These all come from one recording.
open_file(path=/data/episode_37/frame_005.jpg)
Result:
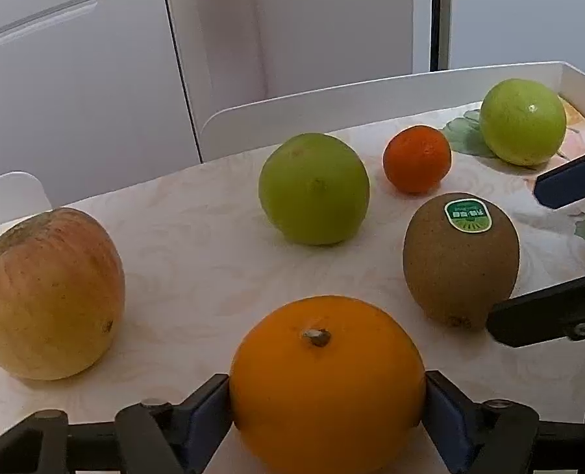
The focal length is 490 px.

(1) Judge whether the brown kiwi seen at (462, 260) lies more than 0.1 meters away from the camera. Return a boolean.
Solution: True
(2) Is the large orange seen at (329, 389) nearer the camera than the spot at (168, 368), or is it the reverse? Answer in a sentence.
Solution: Pretty sure it's the large orange seen at (329, 389).
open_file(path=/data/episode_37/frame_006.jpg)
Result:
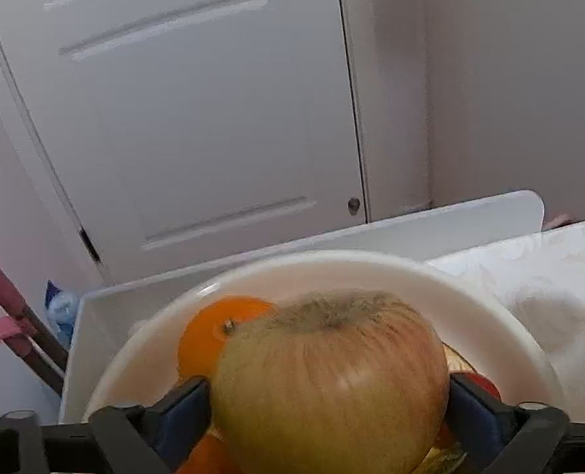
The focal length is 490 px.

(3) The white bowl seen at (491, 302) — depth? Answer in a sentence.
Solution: The camera is 0.208 meters from the white bowl seen at (491, 302).
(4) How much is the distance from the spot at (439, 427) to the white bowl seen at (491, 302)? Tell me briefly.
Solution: Approximately 0.103 meters.
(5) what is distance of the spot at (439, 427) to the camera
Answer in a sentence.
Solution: The camera is 0.121 meters from the spot at (439, 427).
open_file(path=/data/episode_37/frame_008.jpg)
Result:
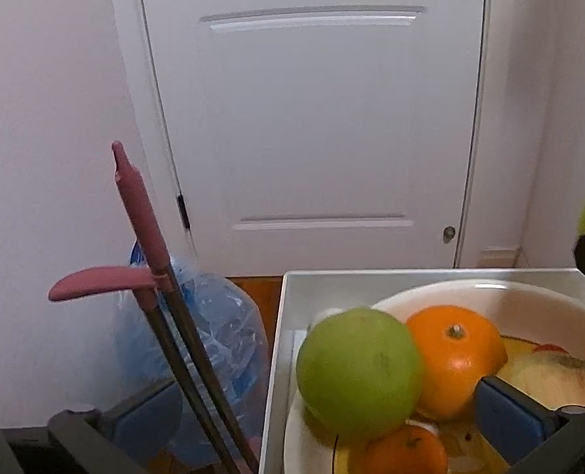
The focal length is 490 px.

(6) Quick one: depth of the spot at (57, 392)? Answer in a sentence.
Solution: It's roughly 0.765 meters from the lens.
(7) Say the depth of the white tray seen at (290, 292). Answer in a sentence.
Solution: The camera is 0.266 meters from the white tray seen at (290, 292).
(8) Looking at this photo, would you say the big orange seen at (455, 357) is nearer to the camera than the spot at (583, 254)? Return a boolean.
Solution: False
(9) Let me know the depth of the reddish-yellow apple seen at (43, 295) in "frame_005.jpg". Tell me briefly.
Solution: Estimated at 0.159 meters.
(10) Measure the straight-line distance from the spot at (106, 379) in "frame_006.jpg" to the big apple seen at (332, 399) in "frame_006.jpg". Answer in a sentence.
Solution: I'd say 0.137 meters.
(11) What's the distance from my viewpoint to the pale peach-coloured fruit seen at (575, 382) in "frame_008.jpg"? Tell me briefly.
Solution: Around 0.158 meters.
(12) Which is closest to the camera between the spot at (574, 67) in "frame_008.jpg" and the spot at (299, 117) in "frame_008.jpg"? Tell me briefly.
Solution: the spot at (574, 67) in "frame_008.jpg"
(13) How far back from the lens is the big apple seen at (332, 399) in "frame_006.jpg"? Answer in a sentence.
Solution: I'd say 0.110 meters.
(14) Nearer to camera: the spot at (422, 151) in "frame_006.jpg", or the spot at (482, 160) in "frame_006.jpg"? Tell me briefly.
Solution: Looks like the spot at (482, 160) in "frame_006.jpg".
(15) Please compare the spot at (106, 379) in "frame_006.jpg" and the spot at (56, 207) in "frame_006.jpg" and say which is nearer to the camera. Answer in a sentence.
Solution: The spot at (106, 379) in "frame_006.jpg" is nearer the lens.
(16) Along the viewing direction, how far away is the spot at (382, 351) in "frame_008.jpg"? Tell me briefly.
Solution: Looks like 0.178 meters.
